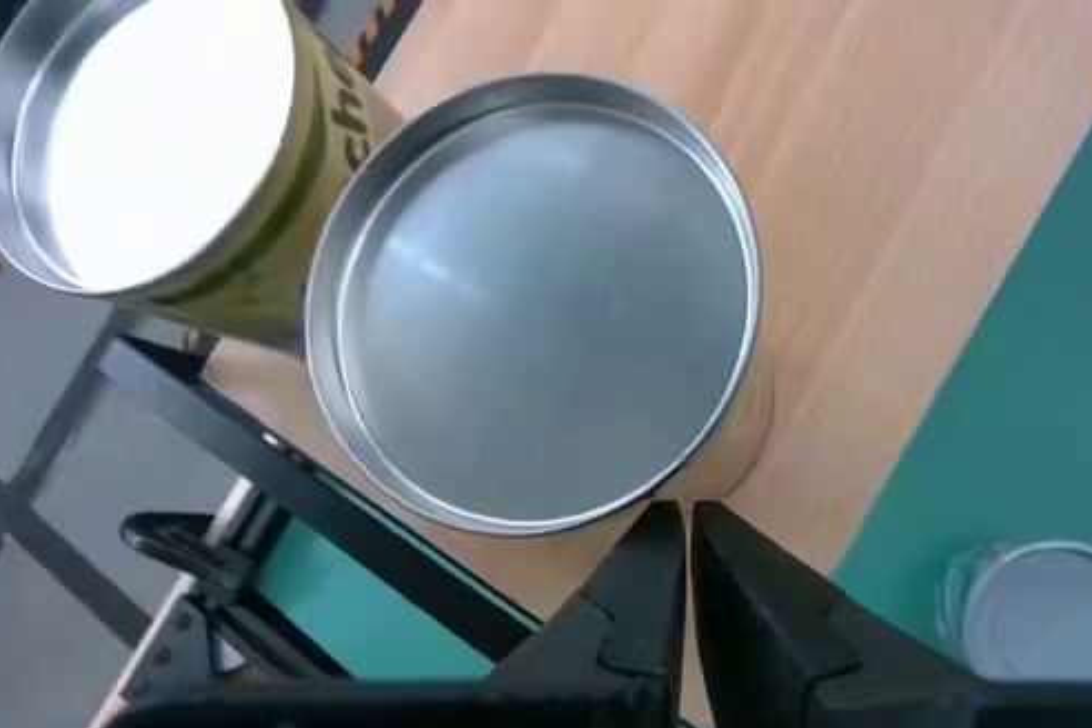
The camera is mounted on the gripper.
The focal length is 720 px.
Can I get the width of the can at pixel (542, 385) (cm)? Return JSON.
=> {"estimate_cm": 6.8}
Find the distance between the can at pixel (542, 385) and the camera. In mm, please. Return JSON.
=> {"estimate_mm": 103}
